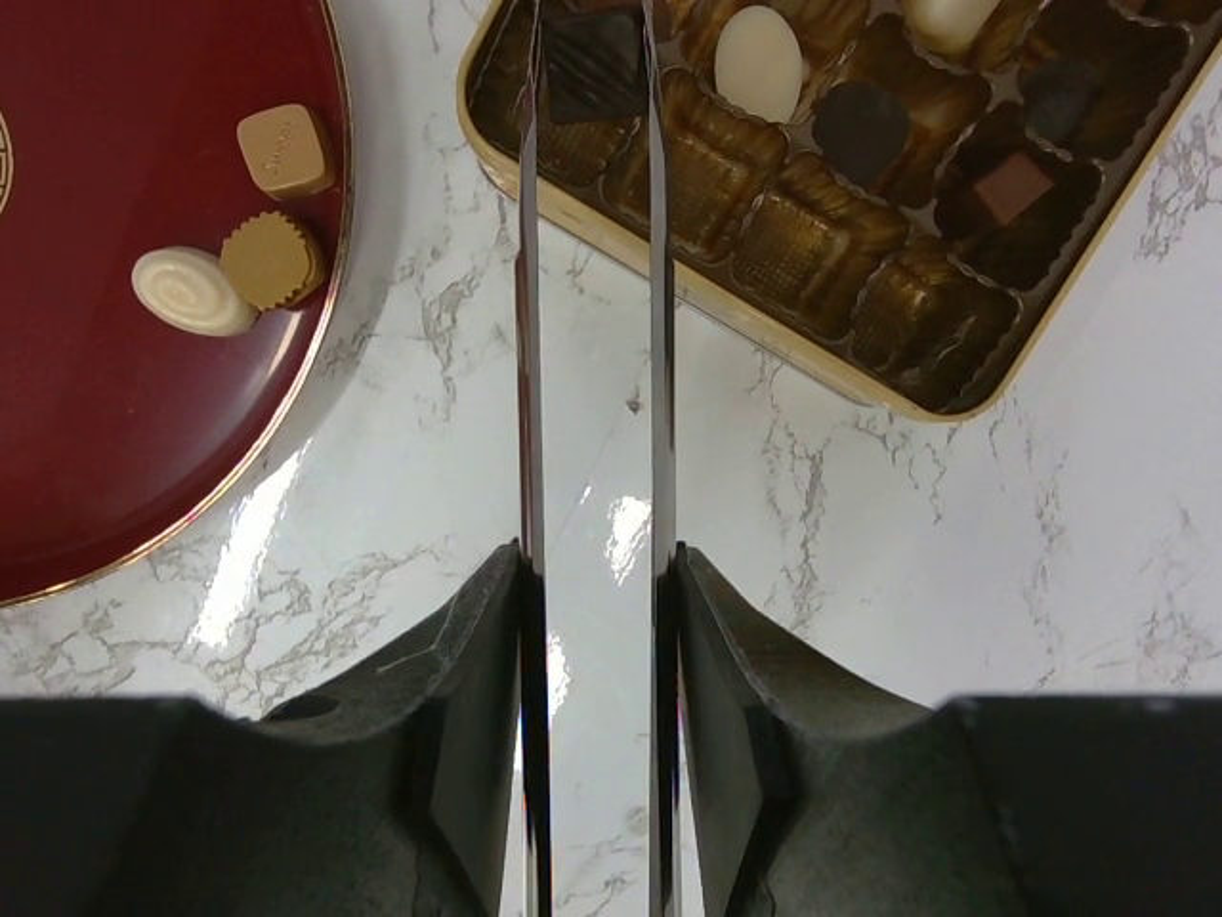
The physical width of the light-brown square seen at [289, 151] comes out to 0.025 m.
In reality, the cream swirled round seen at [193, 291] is 0.026 m wide.
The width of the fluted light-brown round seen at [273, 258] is 0.030 m.
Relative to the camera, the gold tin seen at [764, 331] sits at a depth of 0.222 m.
